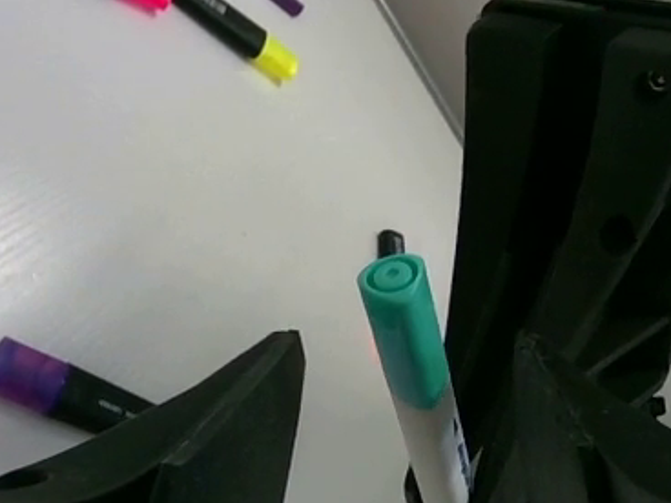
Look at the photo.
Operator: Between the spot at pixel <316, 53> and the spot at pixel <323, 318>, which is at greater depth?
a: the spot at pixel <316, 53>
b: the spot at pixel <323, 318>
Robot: a: the spot at pixel <316, 53>
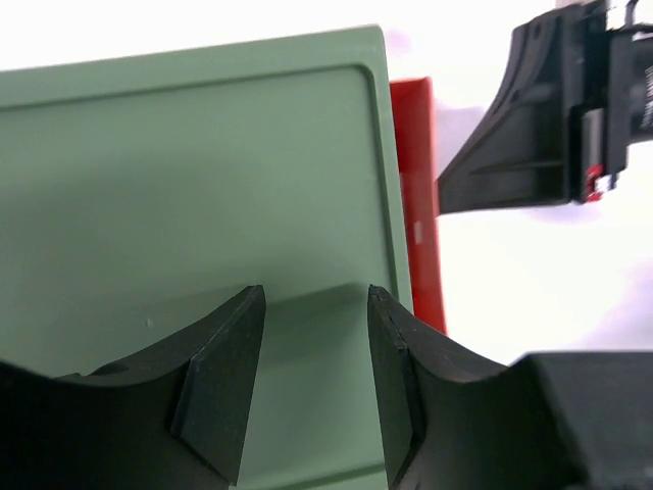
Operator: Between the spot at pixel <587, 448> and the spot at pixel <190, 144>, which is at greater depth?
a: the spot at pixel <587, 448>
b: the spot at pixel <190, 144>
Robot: b: the spot at pixel <190, 144>
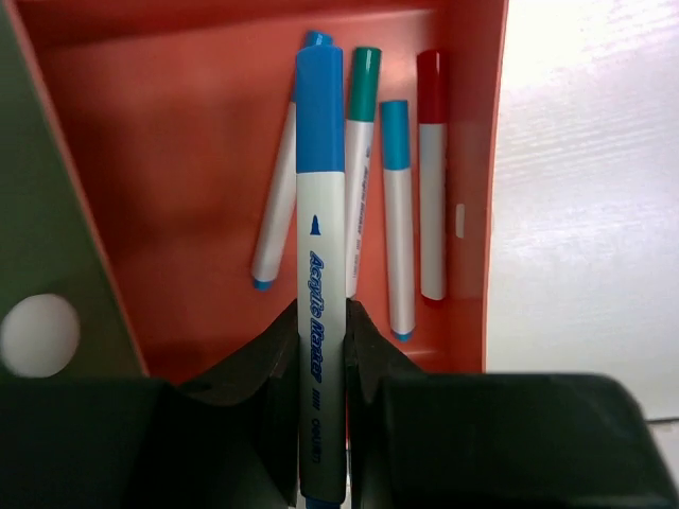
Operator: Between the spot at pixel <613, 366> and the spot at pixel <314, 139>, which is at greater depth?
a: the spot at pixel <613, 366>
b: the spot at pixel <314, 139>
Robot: a: the spot at pixel <613, 366>
